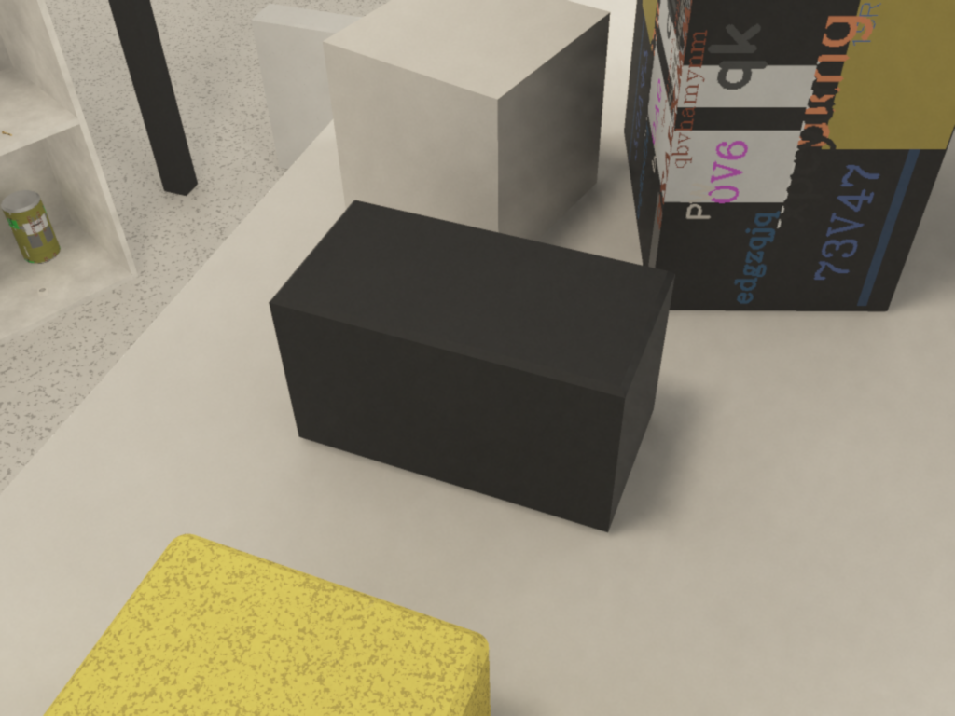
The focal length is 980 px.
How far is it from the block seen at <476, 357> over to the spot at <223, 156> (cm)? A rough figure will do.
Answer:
Approximately 197 cm.
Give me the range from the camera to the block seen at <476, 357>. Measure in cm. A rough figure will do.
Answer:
Approximately 20 cm.
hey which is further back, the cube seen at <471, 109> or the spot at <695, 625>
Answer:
The cube seen at <471, 109>.
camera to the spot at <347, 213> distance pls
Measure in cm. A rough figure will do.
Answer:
Approximately 24 cm.
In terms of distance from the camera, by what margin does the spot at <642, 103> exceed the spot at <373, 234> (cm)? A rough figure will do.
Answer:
Approximately 7 cm.
